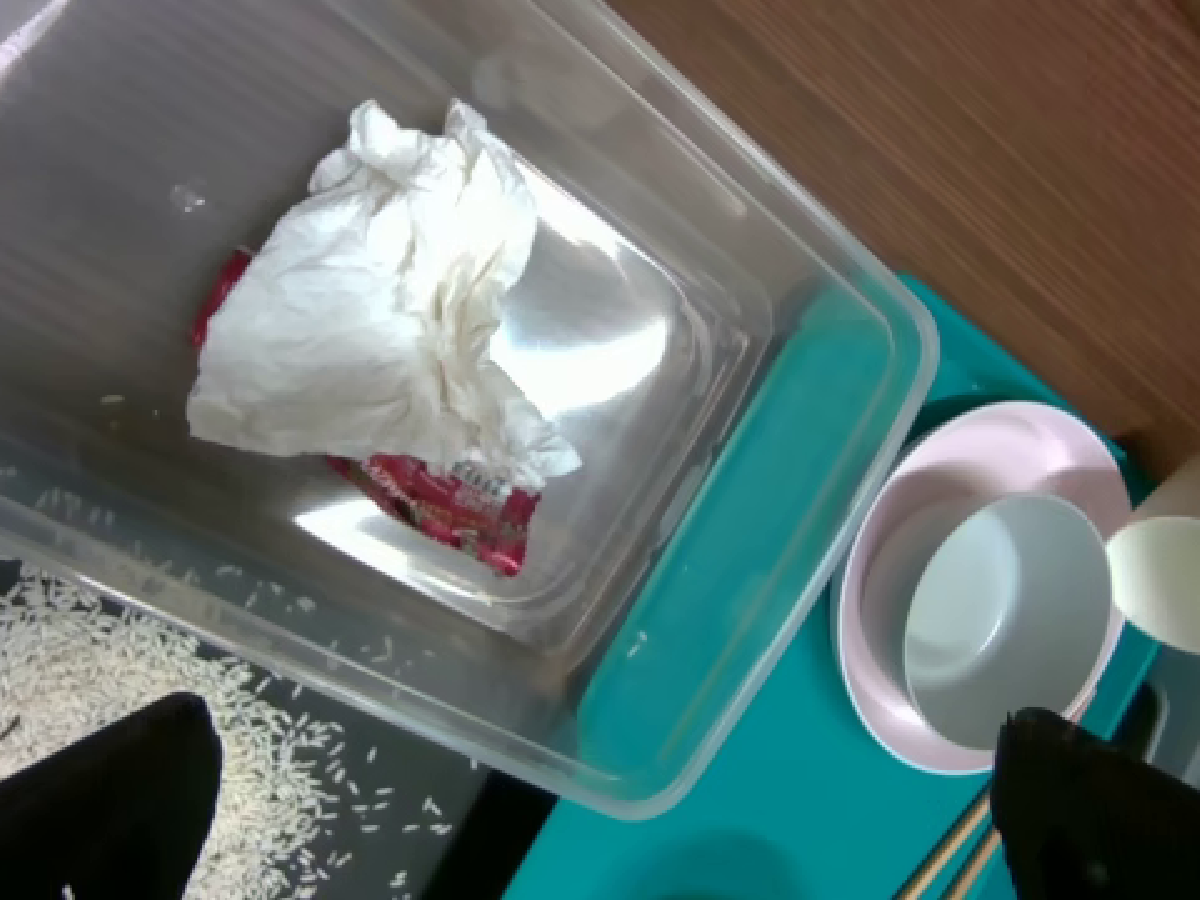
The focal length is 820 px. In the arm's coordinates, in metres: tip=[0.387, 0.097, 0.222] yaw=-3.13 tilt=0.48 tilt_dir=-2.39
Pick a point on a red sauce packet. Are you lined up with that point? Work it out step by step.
Red sauce packet: pixel (443, 488)
Spot straight below the gripper: (404, 477)
Error right in the image ~ 0.013 m
Error up in the image ~ -0.005 m
Image right, in the arm's axes = (cos(yaw), sin(yaw)) = (cos(-3.13), sin(-3.13)) = (-1.000, -0.012)
Image up, in the arm's axes = (-sin(yaw), cos(yaw)) = (0.012, -1.000)
Move = error right * image right + error up * image up = 0.013 * (-1.000, -0.012) + (-0.005) * (0.012, -1.000) = (-0.013, 0.005) m
Goal = tip + move = (0.387, 0.097) + (-0.013, 0.005) = (0.374, 0.102) m
Distance to move = sqrt((-0.013)**2 + 0.005**2) = 0.014 m
Lined up (within 0.02 m)? 0.014 < 0.02, so yes
